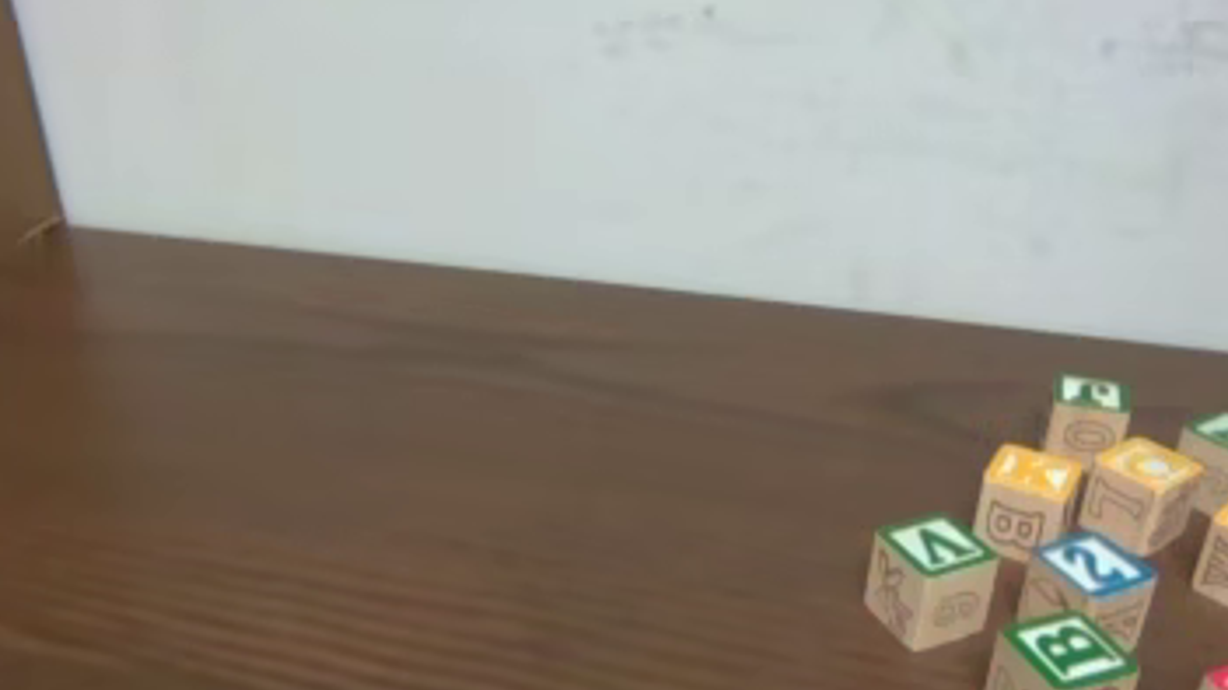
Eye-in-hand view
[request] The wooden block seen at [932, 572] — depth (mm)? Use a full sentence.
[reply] Looking through the camera, the wooden block seen at [932, 572] is about 359 millimeters away.
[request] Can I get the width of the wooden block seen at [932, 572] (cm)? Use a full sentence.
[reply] The breadth of the wooden block seen at [932, 572] is about 4 centimeters.
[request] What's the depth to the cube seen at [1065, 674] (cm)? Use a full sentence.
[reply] The cube seen at [1065, 674] lies at roughly 32 centimeters from the camera.
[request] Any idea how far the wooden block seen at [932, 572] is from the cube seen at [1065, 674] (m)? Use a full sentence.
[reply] The estimated distance from the cube seen at [1065, 674] to the wooden block seen at [932, 572] is 0.05 meters.
